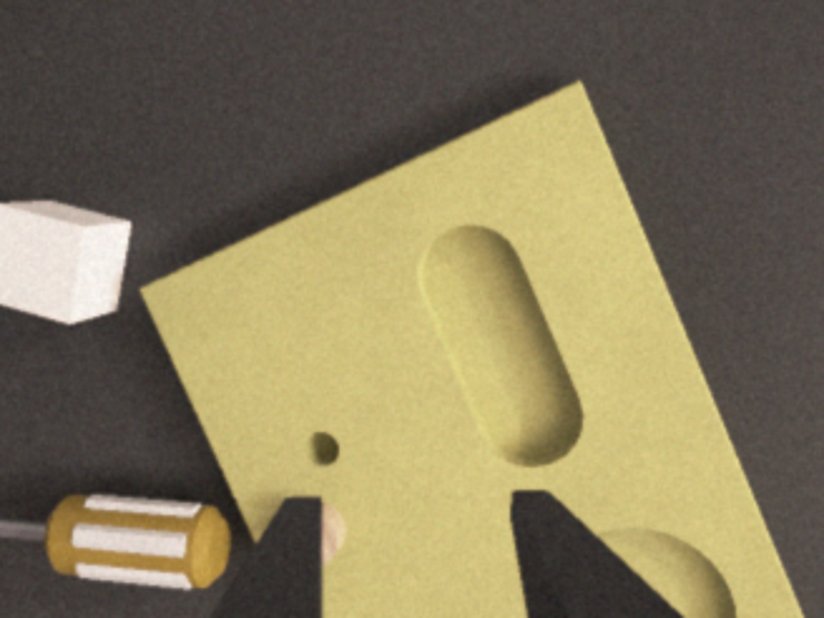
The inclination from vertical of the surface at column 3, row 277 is 90 degrees.
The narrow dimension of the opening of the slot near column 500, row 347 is 2.3 centimeters.
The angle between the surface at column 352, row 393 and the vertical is 90 degrees.
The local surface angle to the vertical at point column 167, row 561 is 82 degrees.
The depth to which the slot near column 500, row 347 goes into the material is 0.7 centimeters.
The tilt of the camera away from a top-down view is 14 degrees.
